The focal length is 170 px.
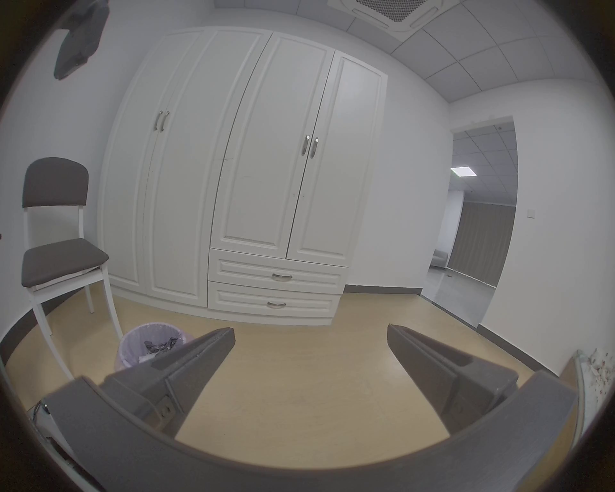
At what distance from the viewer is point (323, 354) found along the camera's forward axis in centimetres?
81.4

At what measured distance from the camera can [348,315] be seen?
4.147 feet

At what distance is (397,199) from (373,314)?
3.894 feet

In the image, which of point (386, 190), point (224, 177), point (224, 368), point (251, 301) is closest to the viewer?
point (224, 368)

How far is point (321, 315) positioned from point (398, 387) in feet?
2.029

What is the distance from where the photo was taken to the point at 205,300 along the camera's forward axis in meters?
0.830

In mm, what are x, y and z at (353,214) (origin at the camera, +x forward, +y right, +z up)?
(924, 262, 184)

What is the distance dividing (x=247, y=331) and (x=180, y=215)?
720 millimetres

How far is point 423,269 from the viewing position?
1991 mm

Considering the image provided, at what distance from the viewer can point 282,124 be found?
2.331 feet

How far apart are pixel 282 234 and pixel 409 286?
1.979m

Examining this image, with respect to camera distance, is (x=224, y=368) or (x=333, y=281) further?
(x=333, y=281)

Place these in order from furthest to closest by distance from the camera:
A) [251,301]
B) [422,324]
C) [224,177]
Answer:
[422,324], [251,301], [224,177]

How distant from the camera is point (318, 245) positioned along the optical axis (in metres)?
0.919

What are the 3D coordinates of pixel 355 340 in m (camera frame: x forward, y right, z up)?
(0.983, 0.316, -0.613)

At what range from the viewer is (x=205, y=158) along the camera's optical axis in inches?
26.01

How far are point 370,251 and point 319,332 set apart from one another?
1.026m

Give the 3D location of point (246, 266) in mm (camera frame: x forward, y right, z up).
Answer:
(839, -317, -103)

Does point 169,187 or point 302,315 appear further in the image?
point 302,315

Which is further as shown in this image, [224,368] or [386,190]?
[386,190]

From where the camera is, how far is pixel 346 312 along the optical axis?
131.1 centimetres

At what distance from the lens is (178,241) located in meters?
0.719

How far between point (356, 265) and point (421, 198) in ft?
3.722
